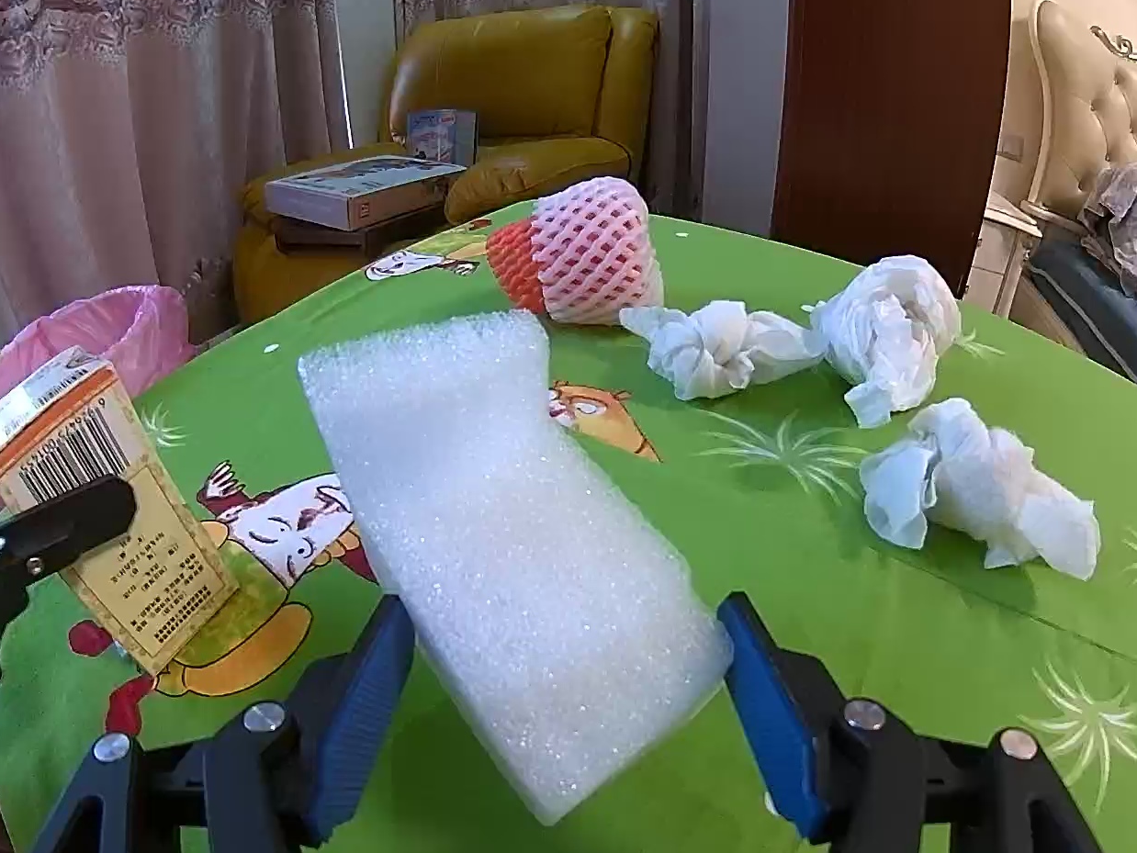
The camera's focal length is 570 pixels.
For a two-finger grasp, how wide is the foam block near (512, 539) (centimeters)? Looks like 4.9cm.
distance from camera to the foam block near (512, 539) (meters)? I'd estimate 0.109m.
